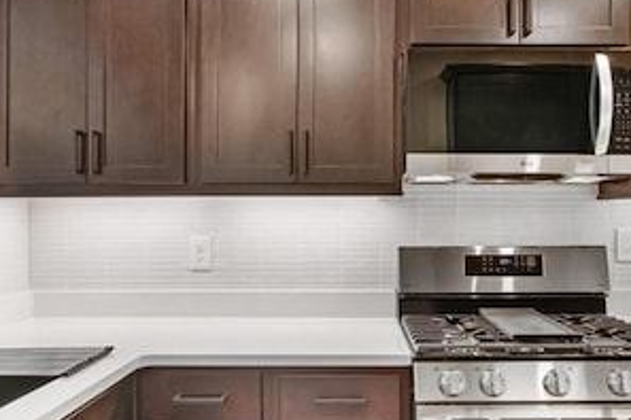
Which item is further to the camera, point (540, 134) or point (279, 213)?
point (279, 213)

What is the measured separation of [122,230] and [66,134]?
46cm

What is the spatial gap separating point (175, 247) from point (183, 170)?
43 cm

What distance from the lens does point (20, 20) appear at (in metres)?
2.45

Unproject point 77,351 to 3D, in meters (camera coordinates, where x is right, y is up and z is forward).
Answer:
(-0.65, -0.39, 2.10)

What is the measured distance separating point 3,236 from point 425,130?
4.84 ft

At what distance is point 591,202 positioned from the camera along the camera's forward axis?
2.66m

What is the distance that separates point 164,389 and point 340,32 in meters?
1.21

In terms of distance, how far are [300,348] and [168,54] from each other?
1032 mm

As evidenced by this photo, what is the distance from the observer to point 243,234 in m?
2.73

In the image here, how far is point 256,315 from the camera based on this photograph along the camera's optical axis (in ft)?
8.87

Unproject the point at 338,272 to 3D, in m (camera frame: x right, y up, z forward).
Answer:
(0.09, -0.23, 2.71)

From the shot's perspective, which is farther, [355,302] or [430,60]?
[355,302]

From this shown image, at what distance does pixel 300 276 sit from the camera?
2.72 meters

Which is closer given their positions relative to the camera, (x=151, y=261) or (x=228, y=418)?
(x=228, y=418)

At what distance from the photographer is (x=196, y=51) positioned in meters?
2.42

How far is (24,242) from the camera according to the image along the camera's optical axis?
276cm

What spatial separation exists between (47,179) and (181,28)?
64 centimetres

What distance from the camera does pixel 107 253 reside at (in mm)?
2766

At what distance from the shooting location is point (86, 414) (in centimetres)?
173

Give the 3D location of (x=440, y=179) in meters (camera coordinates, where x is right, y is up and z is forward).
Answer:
(0.40, 0.10, 2.35)
